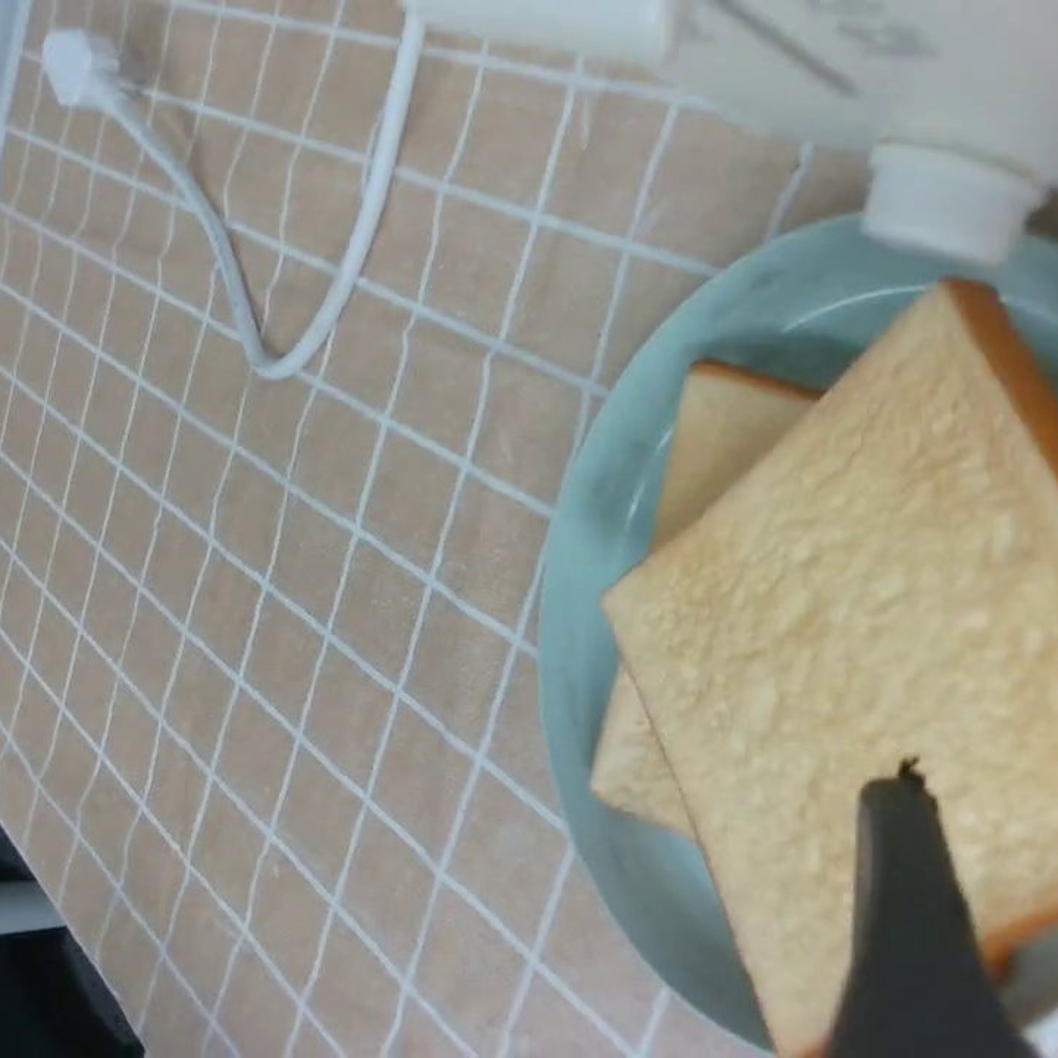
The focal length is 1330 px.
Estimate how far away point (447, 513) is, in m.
0.440
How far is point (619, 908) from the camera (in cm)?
34.2
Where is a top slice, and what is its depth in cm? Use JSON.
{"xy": [917, 645], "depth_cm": 25.6}
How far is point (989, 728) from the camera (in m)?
0.243
